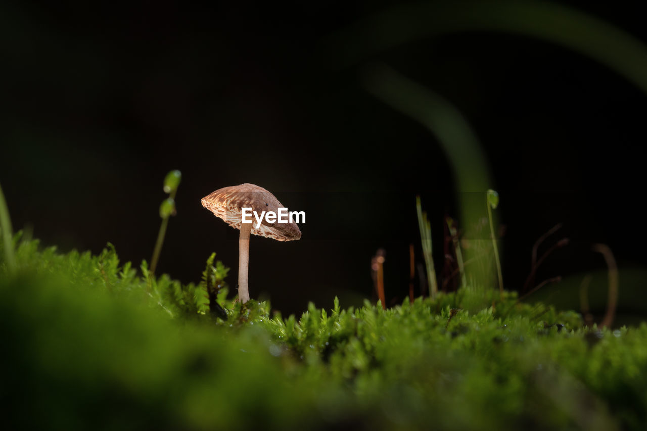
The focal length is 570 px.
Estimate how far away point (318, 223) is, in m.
0.139
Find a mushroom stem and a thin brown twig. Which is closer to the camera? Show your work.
Mushroom stem: pixel (243, 262), depth ~ 12.6 cm
Thin brown twig: pixel (611, 283), depth ~ 15.5 cm
Comparison: 12.6 < 15.5
Answer: mushroom stem
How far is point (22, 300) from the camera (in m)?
0.072
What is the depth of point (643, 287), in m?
0.168
